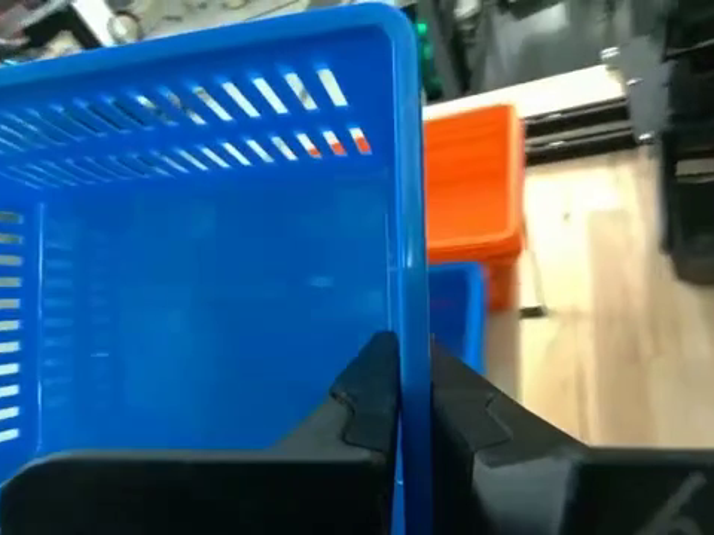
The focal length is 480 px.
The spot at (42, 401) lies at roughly 20 cm from the camera.
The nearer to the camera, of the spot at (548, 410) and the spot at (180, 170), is the spot at (180, 170).
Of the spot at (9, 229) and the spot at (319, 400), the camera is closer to the spot at (319, 400).
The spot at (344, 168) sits 17 cm from the camera.
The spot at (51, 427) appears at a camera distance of 19 cm.
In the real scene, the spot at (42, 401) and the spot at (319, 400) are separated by 12 cm, point to point.
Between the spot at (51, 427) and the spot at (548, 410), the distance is 33 cm.
